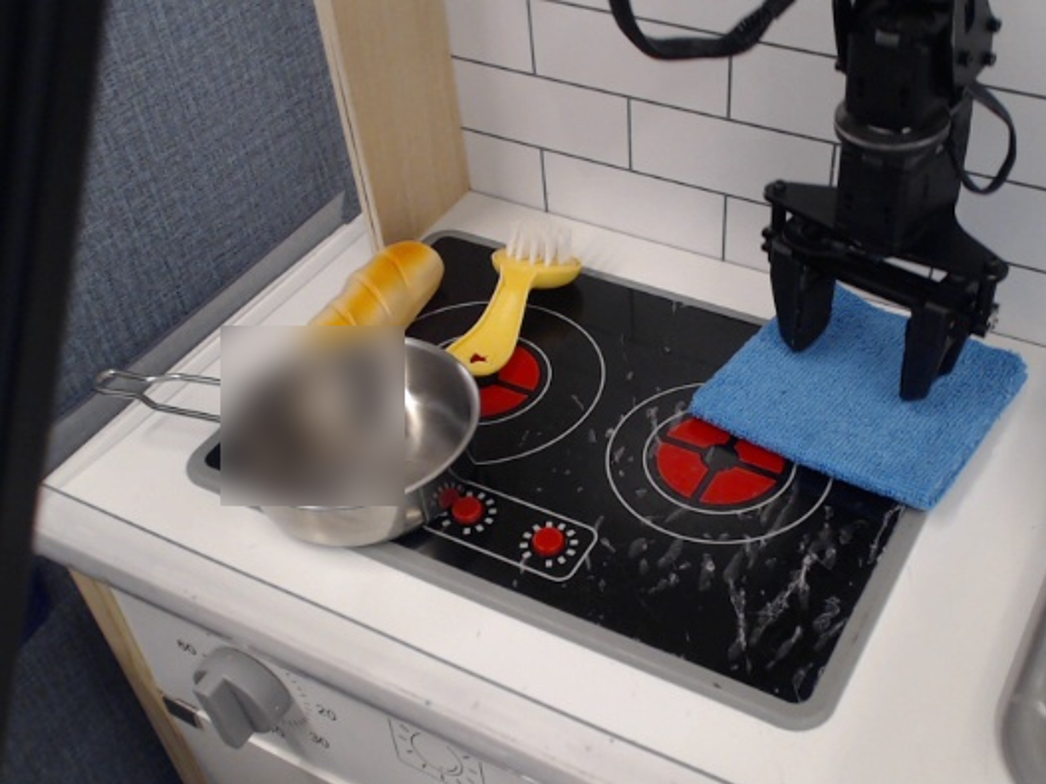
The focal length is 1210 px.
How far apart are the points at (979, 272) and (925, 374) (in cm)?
4.9
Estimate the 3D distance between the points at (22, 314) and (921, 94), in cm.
31.9
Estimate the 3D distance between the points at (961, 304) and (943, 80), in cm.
8.3
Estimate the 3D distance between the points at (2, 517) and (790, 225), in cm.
36.2
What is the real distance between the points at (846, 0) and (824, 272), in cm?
11.1
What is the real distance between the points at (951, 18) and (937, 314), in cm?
10.7
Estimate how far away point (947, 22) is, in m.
0.384
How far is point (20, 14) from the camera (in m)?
0.146
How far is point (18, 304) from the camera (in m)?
0.160
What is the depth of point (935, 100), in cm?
41.7
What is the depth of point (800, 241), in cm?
47.9
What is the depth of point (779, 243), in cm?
48.0
